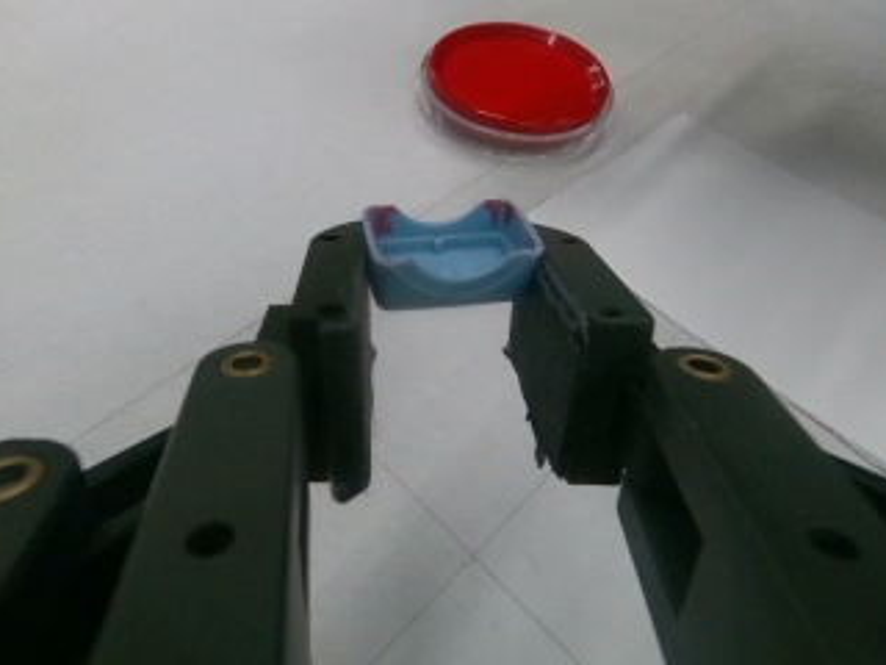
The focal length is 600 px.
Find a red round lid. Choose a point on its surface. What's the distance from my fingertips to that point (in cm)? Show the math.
Where the fingertips would meet: at (428, 306), depth: about 10.8 cm
Red round lid: at (513, 76), depth: about 25.1 cm
Ahead = object depth - fingertip depth = 25.1 - 10.8 = 14.3 cm
Right of the fingertips: about 4.2 cm
Down from the fingertips: about -10.3 cm
Total distance = sqrt(ahead^2 + right^2 + down^2) = sqrt(14.3^2 + 4.2^2 + (-10.3)^2) = 18.1 cm
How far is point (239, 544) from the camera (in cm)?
5.0
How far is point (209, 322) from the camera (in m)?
0.183
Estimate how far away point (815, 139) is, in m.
0.261
